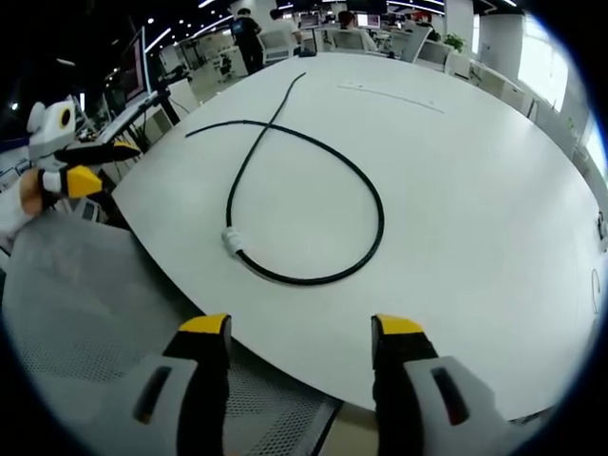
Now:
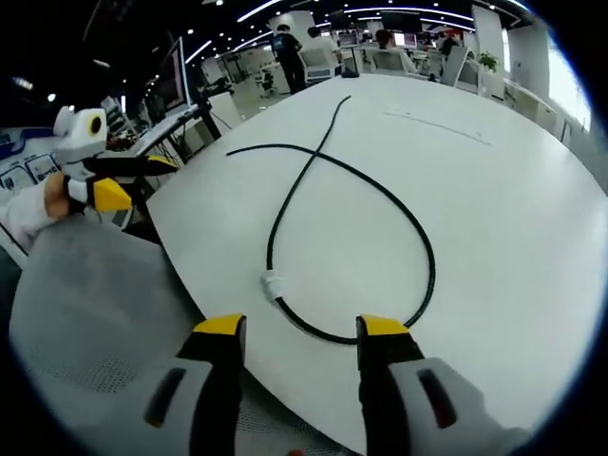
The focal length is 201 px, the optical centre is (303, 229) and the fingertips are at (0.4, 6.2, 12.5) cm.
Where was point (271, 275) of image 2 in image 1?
[230, 230]
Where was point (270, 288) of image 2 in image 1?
[230, 242]
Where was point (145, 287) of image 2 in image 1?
[121, 274]
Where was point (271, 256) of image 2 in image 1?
[230, 216]
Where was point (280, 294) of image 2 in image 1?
[240, 246]
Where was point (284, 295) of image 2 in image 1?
[244, 247]
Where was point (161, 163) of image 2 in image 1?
[127, 148]
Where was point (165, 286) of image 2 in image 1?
[140, 271]
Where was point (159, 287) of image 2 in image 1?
[134, 272]
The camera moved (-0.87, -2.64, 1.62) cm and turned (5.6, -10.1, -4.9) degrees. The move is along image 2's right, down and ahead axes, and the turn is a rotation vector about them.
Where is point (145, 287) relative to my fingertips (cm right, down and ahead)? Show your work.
Same point in image 1: (121, 274)
Lens distortion: too large to triangulate
Depth ≈ 21.2 cm
Right of the camera ≈ -22.5 cm
Down from the camera ≈ 8.3 cm
From the fingertips = (right, down, depth) - fingertips = (-22.5, 8.3, 21.2) - (0.4, 6.2, 12.5) = (-22.9, 2.1, 8.7) cm
Would closing now pinch that exact spot? no
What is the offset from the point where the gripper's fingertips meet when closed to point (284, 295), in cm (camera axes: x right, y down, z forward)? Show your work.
Same point in image 1: (244, 247)
Lens distortion: too large to triangulate
Depth ≈ 20.6 cm
Right of the camera ≈ -2.0 cm
Down from the camera ≈ 7.1 cm
From the fingertips = (right, down, depth) - fingertips = (-2.0, 7.1, 20.6) - (0.4, 6.2, 12.5) = (-2.4, 0.9, 8.1) cm
Would closing now pinch that exact spot? no
